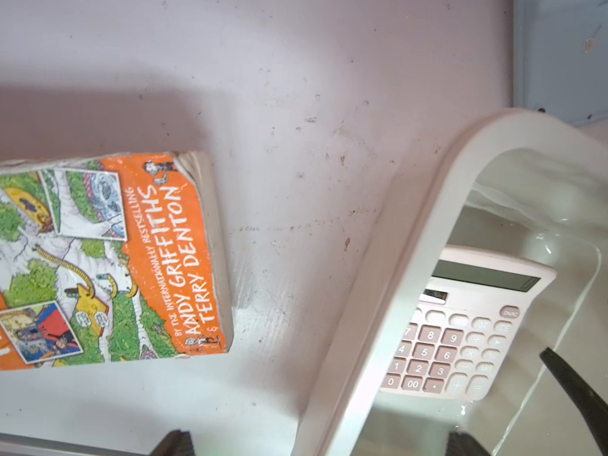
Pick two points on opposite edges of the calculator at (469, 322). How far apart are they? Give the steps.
True size ≈ 13.8 cm
Opposite edges: (433, 397), (503, 254)
Size in pixels = √((503 - 433)² + (397 - 254)²) = 159 px
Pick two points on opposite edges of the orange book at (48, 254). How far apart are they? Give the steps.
True size ≈ 12.6 cm
Opposite edges: (42, 163), (56, 365)
Size in pixels = √((56 - 42)² + (365 - 163)²) = 202 px
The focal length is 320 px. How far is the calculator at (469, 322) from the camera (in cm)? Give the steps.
Distance from the camera = focal length × true size / size in pixels = 320 × 13.8 / 159 = 27.8 cm
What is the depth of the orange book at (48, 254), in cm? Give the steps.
Distance from the camera = focal length × true size / size in pixels = 320 × 12.6 / 202 = 20.0 cm
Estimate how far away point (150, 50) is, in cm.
21.4
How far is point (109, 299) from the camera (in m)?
0.205
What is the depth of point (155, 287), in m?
0.206
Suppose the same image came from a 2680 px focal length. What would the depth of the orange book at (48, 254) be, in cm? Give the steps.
Distance from the camera = focal length × true size / size in pixels = 2680 × 12.6 / 202 = 167.2 cm
